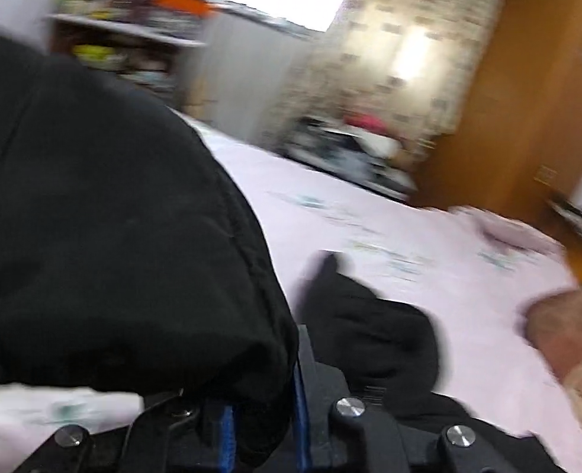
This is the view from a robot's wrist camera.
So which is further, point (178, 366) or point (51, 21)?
point (51, 21)
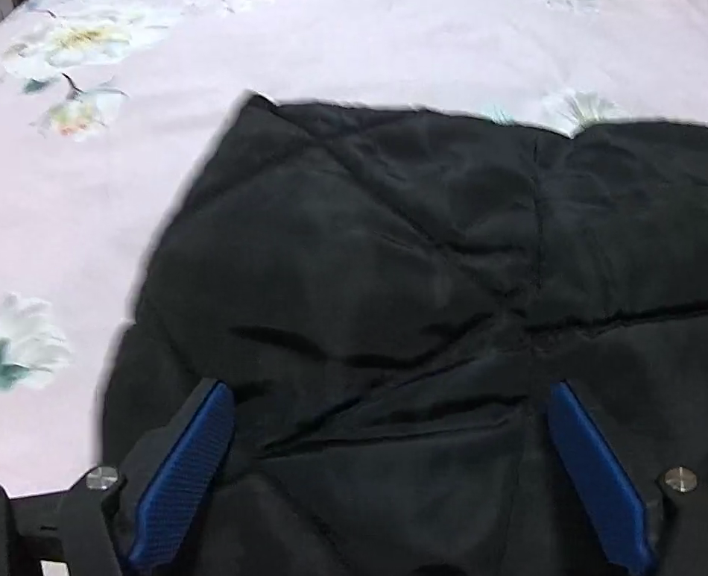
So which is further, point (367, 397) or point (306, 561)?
point (367, 397)
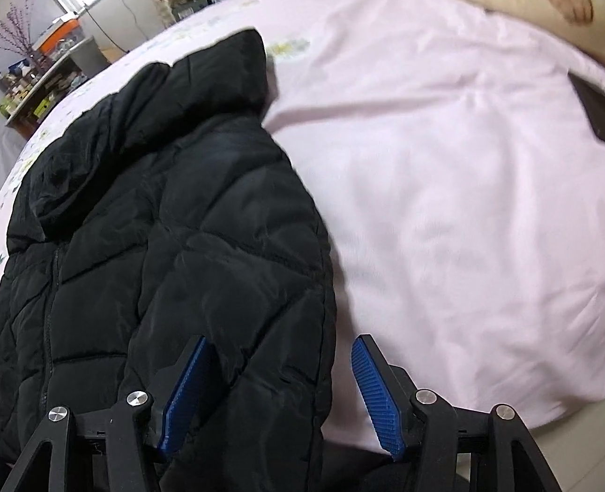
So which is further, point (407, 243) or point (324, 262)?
point (407, 243)
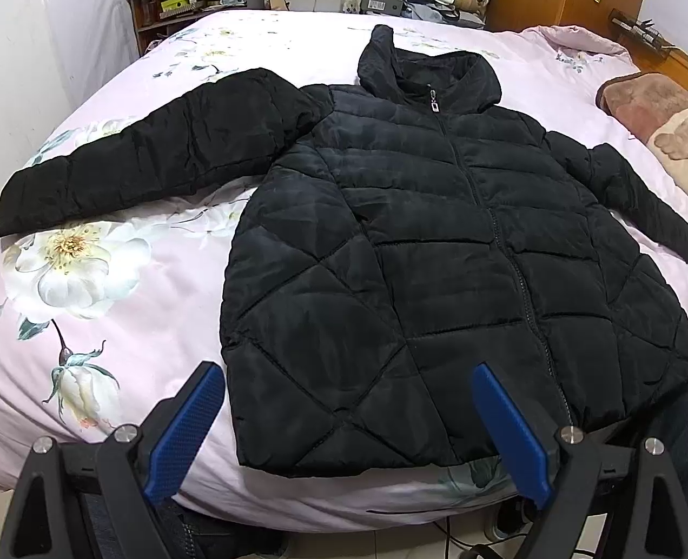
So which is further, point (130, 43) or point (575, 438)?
point (130, 43)
